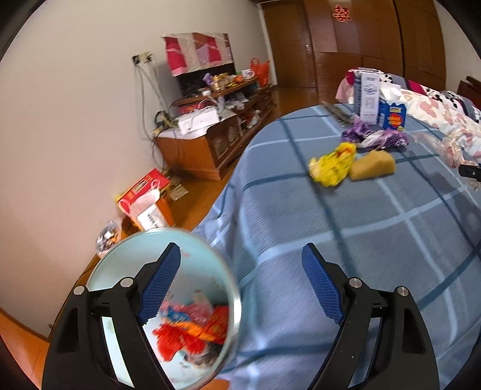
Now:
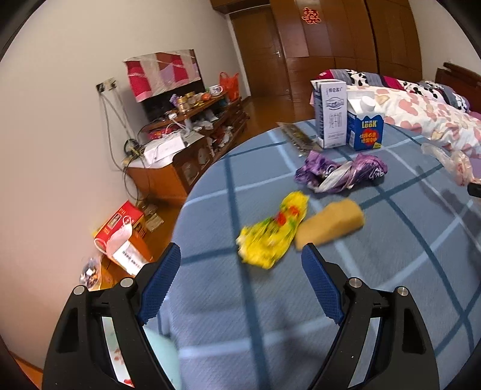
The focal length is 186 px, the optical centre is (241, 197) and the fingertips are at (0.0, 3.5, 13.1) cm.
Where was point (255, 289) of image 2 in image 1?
[327, 199]
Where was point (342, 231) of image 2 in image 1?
[381, 171]
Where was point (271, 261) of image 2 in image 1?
[337, 180]
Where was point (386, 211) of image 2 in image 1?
[410, 168]
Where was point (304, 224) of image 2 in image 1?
[355, 162]
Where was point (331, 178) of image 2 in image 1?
[369, 139]
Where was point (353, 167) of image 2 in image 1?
[385, 134]
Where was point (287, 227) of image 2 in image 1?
[345, 161]
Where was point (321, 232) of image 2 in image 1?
[367, 167]
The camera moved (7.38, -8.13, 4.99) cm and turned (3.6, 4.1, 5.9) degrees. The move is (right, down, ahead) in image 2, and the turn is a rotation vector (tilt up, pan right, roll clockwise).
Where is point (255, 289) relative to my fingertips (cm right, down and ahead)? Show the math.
In image 1: (327, 199)
Lens distortion: too large to triangulate
Depth ~ 16.0 cm
Right of the camera ~ 1.4 cm
Down from the camera ~ 8.7 cm
From the fingertips = (right, down, depth) - fingertips = (1.4, 8.7, 16.0) - (0.0, 3.5, 13.1) = (1.4, 5.2, 2.9) cm
Is that point where the fingertips would close? no
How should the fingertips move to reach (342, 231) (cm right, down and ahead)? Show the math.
In image 1: (381, 171)
Lens distortion: too large to triangulate
Depth ~ 17.6 cm
Right of the camera ~ 10.8 cm
Down from the camera ~ 3.7 cm
From the fingertips = (right, down, depth) - fingertips = (10.8, 3.7, 17.6) - (0.0, 3.5, 13.1) = (10.8, 0.2, 4.5) cm
Is that point where the fingertips would close? no
